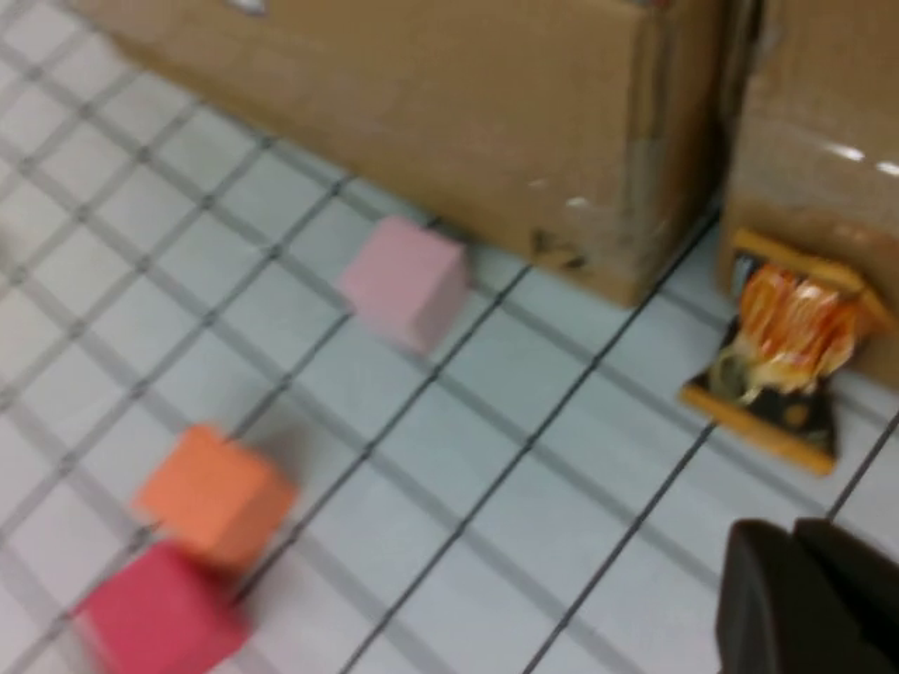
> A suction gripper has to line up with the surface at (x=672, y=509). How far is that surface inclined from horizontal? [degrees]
0°.
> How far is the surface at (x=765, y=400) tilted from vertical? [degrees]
25°.
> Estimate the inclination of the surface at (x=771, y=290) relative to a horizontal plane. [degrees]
57°.
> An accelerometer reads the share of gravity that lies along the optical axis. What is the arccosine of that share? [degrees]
29°.
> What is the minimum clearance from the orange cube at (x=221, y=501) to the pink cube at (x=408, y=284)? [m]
0.06 metres.
